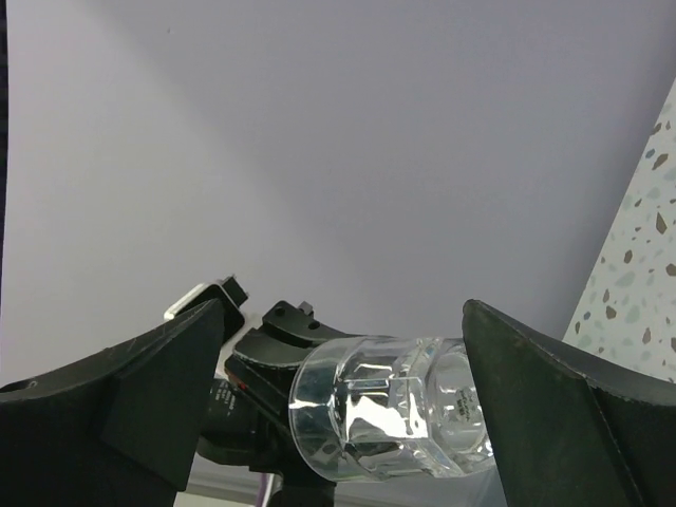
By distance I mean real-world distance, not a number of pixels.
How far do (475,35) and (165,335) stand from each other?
0.619 metres

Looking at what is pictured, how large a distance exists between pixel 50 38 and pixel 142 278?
362 mm

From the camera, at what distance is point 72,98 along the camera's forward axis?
0.593m

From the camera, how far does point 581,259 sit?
67.5cm

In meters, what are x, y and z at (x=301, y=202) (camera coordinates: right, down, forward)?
(-0.069, -0.089, 0.645)

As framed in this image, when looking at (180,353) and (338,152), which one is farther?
(338,152)

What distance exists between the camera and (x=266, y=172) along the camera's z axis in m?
0.630

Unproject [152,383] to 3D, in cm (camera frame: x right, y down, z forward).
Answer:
(-4.6, 2.9, 9.7)

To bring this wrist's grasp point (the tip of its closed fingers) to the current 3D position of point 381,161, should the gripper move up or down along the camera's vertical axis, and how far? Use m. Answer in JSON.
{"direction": "up", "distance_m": 0.167}

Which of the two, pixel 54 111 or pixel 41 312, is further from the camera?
pixel 41 312

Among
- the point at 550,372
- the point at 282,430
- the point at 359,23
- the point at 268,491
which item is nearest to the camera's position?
the point at 550,372

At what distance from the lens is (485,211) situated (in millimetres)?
653

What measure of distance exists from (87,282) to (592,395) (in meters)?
0.768

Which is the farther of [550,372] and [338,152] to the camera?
[338,152]

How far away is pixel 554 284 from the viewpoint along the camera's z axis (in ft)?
2.264

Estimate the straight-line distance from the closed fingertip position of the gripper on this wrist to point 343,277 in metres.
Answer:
0.534

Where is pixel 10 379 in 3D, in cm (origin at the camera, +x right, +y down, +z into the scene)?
(-59.7, 21.3, 72.8)

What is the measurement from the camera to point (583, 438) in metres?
0.071

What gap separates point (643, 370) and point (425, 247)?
1.083 feet

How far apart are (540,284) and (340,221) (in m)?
0.350

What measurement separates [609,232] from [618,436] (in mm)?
669

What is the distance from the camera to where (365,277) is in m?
0.684

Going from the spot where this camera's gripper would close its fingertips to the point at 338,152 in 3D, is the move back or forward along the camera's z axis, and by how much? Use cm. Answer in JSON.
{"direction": "forward", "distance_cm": 47.4}

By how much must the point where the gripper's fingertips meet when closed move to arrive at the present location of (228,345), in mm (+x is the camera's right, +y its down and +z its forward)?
(-83, 43, 147)

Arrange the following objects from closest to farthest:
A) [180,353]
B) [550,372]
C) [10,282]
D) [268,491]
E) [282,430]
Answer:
[550,372]
[180,353]
[282,430]
[268,491]
[10,282]

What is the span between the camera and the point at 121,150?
0.616 metres

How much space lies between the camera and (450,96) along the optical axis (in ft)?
1.970
